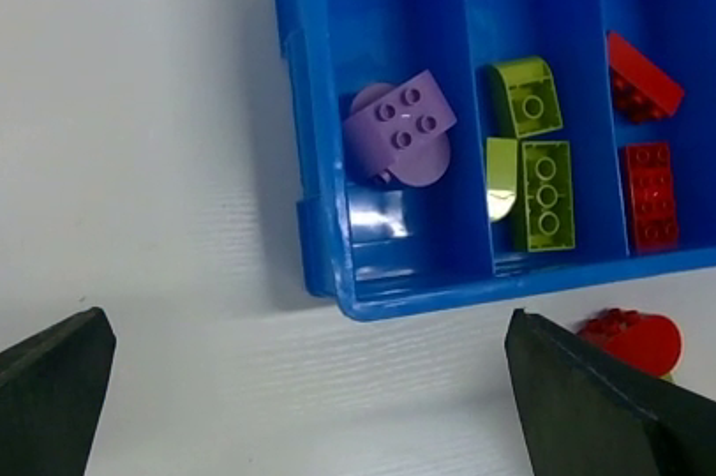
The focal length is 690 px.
(1) If this photo were rotated a quarter turn counterclockwise, would the purple brick @ (395, 127) end up above or below the green lego @ (526, 97)?
Solution: below
(2) Which side of the purple brick @ (395, 127) is the inner side, facing the green lego @ (526, 97), in the image, right or left?
Solution: right
